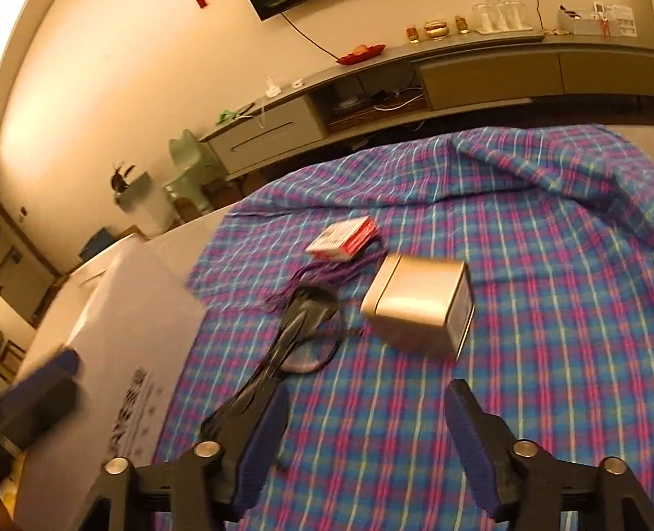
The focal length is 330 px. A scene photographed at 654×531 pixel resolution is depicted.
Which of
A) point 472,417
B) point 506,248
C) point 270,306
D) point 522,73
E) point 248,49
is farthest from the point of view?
point 248,49

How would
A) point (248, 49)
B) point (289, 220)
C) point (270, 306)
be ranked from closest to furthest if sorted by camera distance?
point (270, 306), point (289, 220), point (248, 49)

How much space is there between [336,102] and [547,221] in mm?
1504

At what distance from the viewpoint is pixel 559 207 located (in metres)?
0.20

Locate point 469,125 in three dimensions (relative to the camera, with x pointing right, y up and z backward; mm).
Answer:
(618, 656, -1280)

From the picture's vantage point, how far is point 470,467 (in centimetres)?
6.9

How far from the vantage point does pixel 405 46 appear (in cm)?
121.8

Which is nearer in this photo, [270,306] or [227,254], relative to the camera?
[270,306]

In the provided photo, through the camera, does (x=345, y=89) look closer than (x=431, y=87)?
No

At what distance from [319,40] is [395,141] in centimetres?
66.0

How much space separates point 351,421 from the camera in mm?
180

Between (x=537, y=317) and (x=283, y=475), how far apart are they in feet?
0.62

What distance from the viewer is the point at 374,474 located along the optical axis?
150 mm

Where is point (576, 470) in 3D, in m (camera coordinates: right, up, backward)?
(0.062, -0.051, -0.051)

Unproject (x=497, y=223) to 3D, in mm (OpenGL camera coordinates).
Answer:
(135, 37, -236)

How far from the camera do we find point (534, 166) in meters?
0.22

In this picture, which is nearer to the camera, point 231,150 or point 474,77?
point 474,77

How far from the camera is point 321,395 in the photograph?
0.665ft

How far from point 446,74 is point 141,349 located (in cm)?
127.8

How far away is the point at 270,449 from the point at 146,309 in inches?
9.27

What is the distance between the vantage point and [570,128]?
0.28 metres

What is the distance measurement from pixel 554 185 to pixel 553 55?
1153 millimetres

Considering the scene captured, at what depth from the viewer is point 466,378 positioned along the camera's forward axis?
165 mm
